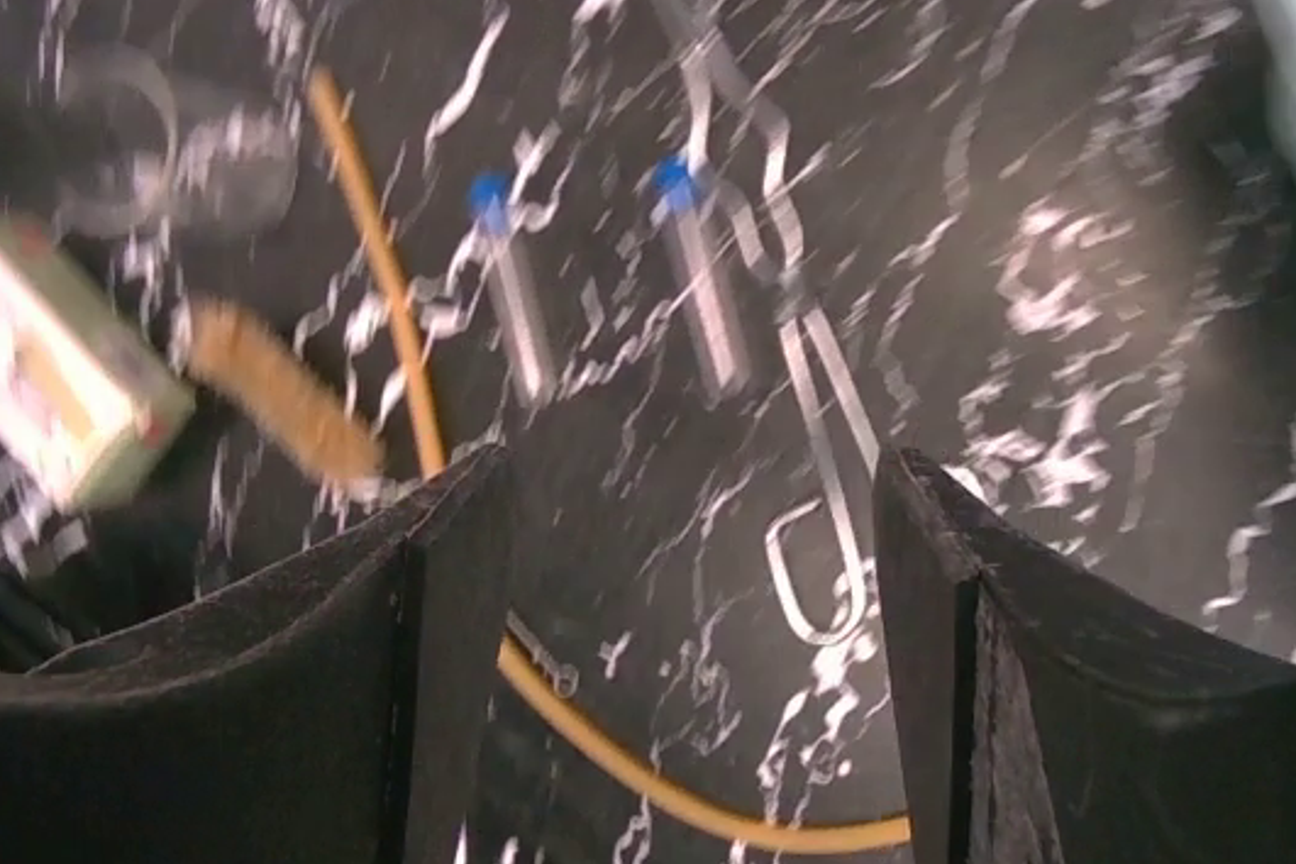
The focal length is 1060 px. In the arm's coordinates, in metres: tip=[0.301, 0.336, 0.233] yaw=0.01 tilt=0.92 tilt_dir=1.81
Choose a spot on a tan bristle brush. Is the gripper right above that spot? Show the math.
Tan bristle brush: at (237, 362)
Going straight down, the gripper lands at: (900, 404)
Error right in the picture ≈ -0.249 m
Error up in the picture ≈ 0.016 m
Picture right, in the arm's axes = (cos(yaw), sin(yaw)) = (cos(0.01), sin(0.01)) = (1.000, 0.010)
Picture up, in the arm's axes = (-sin(yaw), cos(yaw)) = (-0.010, 1.000)
Move = error right × picture right + error up × picture up = -0.249 × (1.000, 0.010) + 0.016 × (-0.010, 1.000) = (-0.249, 0.014) m
Goal = tip + move = (0.301, 0.336) + (-0.249, 0.014) = (0.052, 0.350) m
Distance to move = √((-0.249)² + 0.014²) = 0.249 m
Lined up (within 0.02 m)? 0.249 ≥ 0.02, so no
